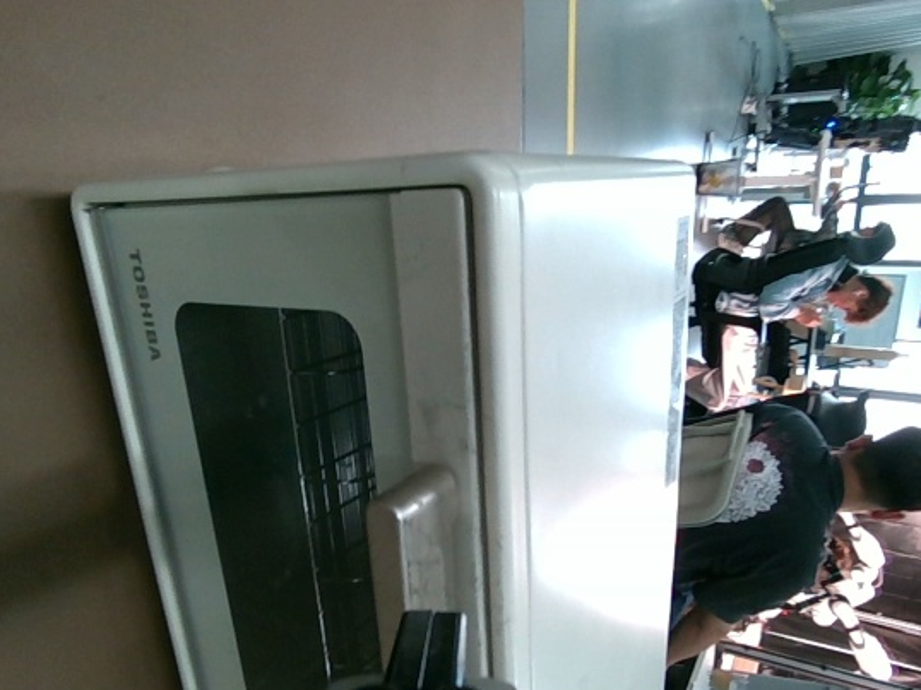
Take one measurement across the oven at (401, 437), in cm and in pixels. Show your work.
Physical span ≈ 26.0 cm
Endpoints: (122, 425), (678, 449)
Span in the image = sqrt((678 - 122)^2 + (449 - 425)^2) = 557 px
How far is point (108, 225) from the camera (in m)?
0.248
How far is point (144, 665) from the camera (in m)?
0.324
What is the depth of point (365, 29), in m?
0.404
